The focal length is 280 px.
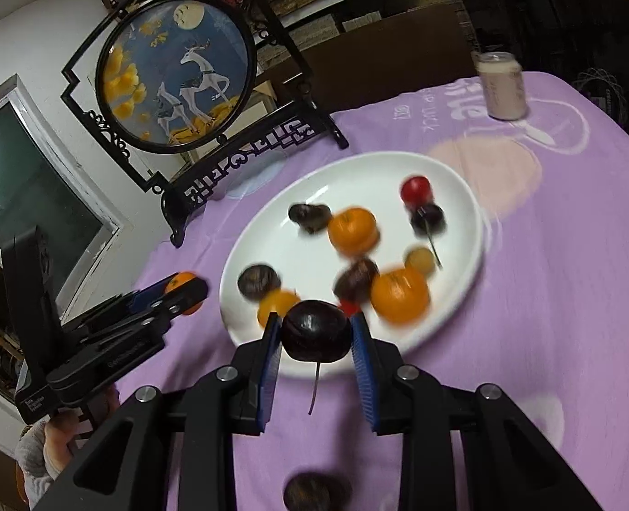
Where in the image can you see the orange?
(181, 280)

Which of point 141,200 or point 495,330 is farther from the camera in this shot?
point 141,200

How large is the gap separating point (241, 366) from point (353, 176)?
0.280 meters

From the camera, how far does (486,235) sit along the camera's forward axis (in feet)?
0.671

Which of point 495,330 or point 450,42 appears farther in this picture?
point 450,42

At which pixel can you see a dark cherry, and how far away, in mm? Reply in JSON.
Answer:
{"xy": [316, 331], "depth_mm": 109}

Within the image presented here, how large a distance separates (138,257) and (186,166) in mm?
588

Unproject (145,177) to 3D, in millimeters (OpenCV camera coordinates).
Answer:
(-892, -407, 1237)

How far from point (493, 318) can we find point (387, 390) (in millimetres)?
136

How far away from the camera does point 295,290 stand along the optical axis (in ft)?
0.885

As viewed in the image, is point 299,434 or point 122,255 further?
point 122,255

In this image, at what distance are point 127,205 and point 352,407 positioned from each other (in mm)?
1427

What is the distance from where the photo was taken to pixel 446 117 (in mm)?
355

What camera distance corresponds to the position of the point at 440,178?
0.240 meters

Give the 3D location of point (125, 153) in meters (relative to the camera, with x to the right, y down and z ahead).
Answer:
(-0.379, -0.202, 0.439)

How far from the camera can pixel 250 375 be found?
7.9cm

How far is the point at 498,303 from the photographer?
16.5 centimetres

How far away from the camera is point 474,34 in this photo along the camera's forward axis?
23.43 inches

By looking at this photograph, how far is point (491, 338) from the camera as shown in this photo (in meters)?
0.155
